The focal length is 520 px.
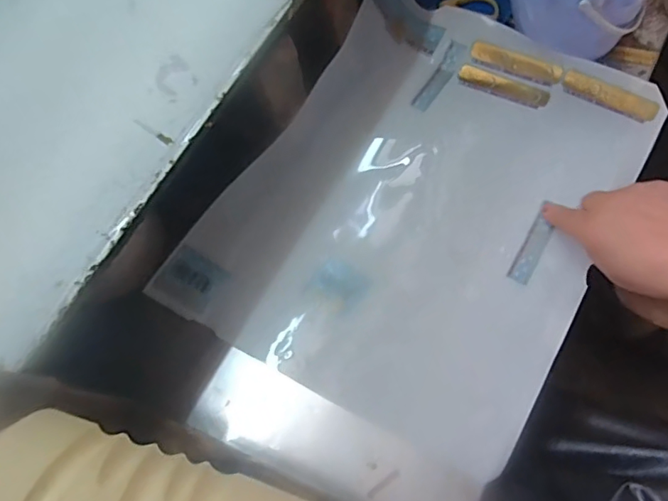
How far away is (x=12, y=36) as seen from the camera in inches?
19.10

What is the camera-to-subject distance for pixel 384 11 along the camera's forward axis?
540mm

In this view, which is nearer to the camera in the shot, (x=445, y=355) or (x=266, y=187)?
(x=445, y=355)

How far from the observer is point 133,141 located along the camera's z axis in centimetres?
41.4

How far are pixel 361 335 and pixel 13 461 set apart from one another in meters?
0.233

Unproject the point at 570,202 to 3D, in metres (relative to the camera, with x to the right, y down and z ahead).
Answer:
(0.214, -0.043, 0.442)

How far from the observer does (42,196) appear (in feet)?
1.359

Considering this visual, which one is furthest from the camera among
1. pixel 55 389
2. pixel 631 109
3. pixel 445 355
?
pixel 631 109

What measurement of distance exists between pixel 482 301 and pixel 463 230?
6.6cm

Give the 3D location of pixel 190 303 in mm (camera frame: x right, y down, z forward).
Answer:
(-117, 46, 479)

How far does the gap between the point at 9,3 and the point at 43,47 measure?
68mm

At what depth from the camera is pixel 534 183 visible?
45.7 cm

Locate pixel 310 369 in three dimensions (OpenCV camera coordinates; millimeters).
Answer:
(-16, 98, 439)

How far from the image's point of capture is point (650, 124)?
45.2 cm

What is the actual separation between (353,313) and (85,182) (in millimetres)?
215

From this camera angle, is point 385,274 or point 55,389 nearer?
point 55,389

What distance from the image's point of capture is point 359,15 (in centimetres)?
50.8

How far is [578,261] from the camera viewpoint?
0.417 metres

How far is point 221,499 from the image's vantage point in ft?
1.020

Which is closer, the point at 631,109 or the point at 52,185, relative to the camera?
the point at 52,185

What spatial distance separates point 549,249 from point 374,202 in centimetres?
16.3

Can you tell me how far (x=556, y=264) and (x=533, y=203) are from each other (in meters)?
0.063

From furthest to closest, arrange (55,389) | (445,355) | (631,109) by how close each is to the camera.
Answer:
(631,109)
(445,355)
(55,389)
